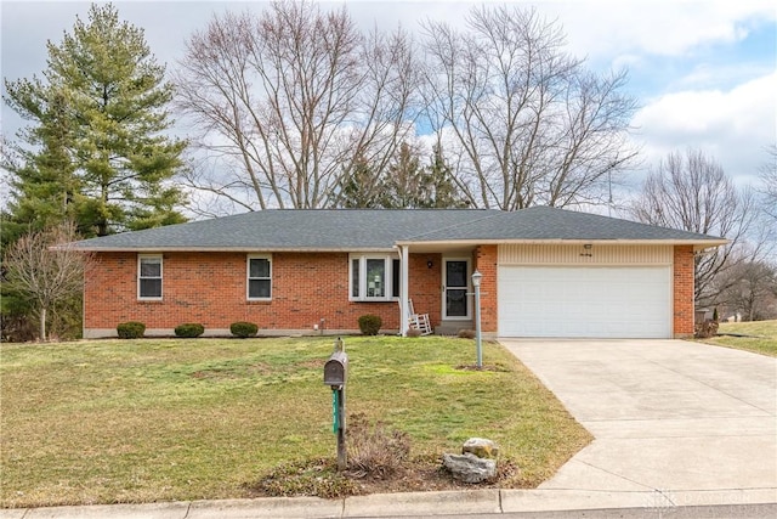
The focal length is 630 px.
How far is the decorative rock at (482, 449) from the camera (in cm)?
533.2
